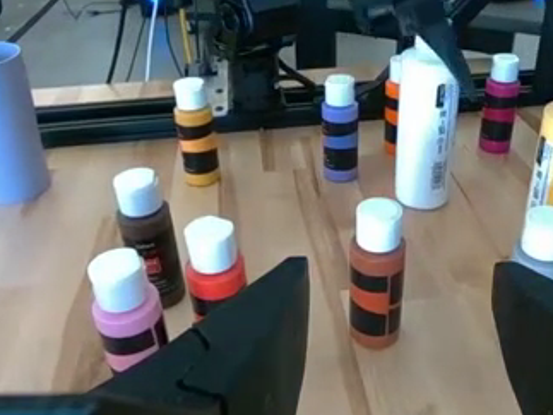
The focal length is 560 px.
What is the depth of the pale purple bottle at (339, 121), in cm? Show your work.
Physical size ≈ 10.2 cm
Edges: (339, 74), (339, 180)
Size in pixels = 180 − 74 = 106 px
Depth = focal length × physical size ÷ size in pixels = 560 × 10.2 ÷ 106 = 53.9 cm
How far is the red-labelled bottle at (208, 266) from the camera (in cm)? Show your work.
Physical size ≈ 3.2 cm
Edges: (185, 272), (242, 258)
Size in pixels = √((242 − 185)² + (272 − 258)²) = 59 px
Depth = focal length × physical size ÷ size in pixels = 560 × 3.2 ÷ 59 = 30.4 cm
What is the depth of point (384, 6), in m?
0.358
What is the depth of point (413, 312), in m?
0.388
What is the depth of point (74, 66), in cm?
300.3
